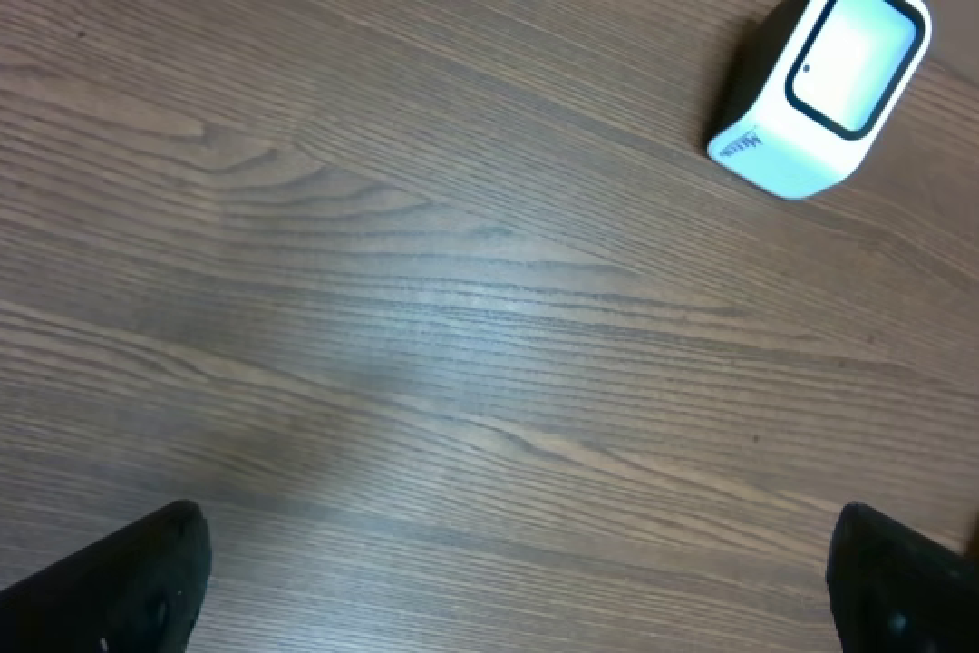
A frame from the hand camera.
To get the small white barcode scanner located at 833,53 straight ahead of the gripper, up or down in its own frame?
Up
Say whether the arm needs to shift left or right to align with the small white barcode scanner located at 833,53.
Right
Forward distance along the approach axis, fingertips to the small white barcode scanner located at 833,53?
Roughly 33.1 cm
